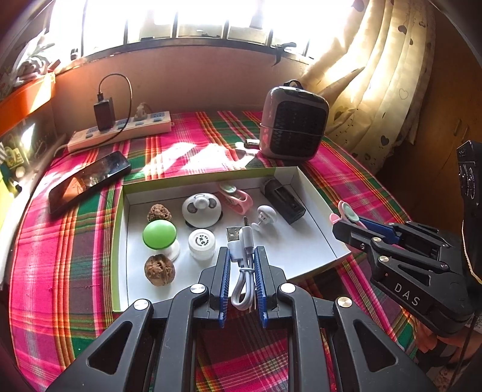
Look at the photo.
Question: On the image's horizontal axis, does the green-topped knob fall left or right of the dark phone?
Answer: right

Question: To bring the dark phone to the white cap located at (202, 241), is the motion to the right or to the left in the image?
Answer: right

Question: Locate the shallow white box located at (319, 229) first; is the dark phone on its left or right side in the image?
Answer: left

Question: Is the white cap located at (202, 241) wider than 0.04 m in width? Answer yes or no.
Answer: no

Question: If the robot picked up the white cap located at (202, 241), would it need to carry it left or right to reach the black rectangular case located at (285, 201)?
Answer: right

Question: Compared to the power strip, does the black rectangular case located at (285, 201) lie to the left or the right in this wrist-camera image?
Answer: right

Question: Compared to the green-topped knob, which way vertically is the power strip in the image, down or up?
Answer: up

